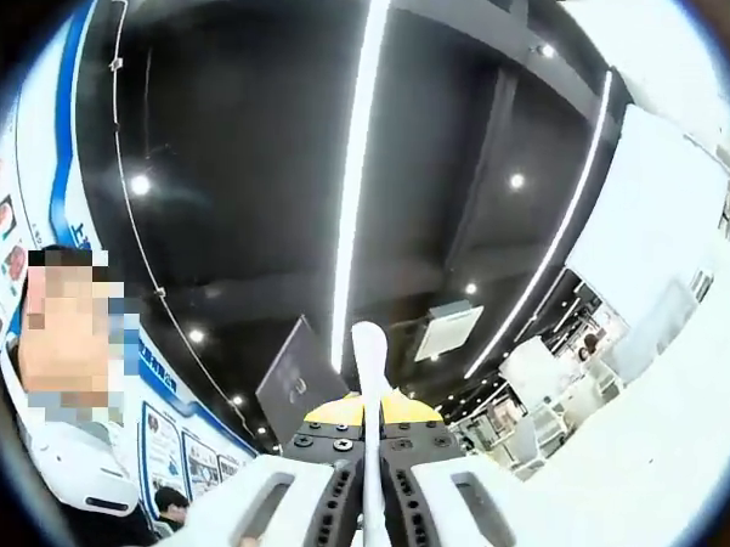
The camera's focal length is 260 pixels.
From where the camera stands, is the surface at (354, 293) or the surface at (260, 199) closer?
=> the surface at (260, 199)
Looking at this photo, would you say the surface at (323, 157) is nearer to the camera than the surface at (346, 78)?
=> no
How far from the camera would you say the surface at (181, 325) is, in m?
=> 2.24 m
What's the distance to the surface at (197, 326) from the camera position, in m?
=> 2.36 m
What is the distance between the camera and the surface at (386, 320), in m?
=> 3.30 m
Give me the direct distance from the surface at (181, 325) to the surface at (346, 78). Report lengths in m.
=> 2.87 m
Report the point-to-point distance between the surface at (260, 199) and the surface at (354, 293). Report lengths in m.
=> 1.45 m
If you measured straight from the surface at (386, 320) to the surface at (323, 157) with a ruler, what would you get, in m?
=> 2.16 m
